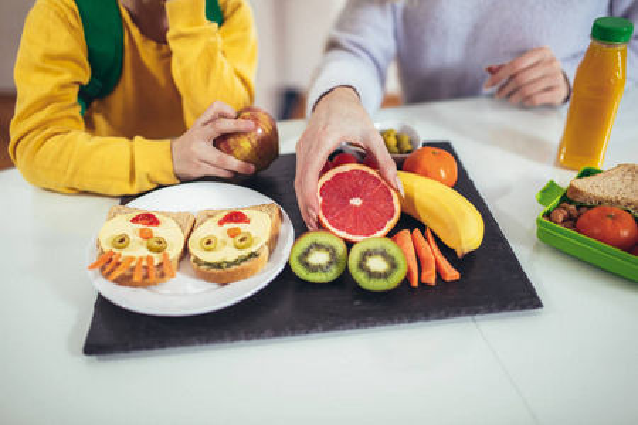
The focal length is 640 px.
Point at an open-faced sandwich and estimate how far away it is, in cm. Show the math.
Position in the image: (142, 245)
Edge pixels: (90, 267), (192, 228)
Size in pixels = sqrt((192 - 90)**2 + (267 - 228)**2) = 109 px
Physical size ~ 11.0 cm
Depth = focal length * physical size / size in pixels = 640 * 11.0 / 109 = 64.6 cm
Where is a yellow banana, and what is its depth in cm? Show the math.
Position in the image: (443, 211)
Edge pixels: (399, 174), (479, 244)
Size in pixels = sqrt((479 - 399)**2 + (244 - 174)**2) = 106 px
Physical size ~ 11.6 cm
Depth = focal length * physical size / size in pixels = 640 * 11.6 / 106 = 70.0 cm
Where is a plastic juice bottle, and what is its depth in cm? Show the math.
Position in the image: (596, 95)
Edge pixels: (576, 169), (616, 17)
Size in pixels = sqrt((616 - 576)**2 + (169 - 17)**2) = 157 px
Physical size ~ 18.6 cm
Depth = focal length * physical size / size in pixels = 640 * 18.6 / 157 = 75.8 cm
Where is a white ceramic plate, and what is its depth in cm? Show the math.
Position in the image: (186, 278)
Edge pixels: (111, 301), (282, 208)
Size in pixels = sqrt((282 - 111)**2 + (301 - 208)**2) = 195 px
Physical size ~ 19.2 cm
Depth = focal length * physical size / size in pixels = 640 * 19.2 / 195 = 63.0 cm
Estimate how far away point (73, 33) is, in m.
0.768
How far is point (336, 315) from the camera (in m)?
0.618
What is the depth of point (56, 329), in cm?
62.8
